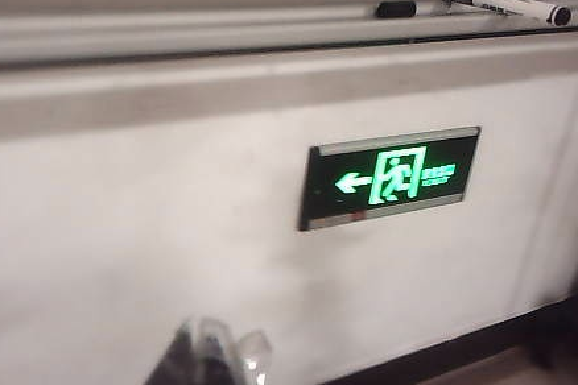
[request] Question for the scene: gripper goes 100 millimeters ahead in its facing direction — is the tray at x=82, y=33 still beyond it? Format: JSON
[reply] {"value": true}
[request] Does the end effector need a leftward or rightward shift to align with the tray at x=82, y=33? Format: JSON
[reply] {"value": "left"}
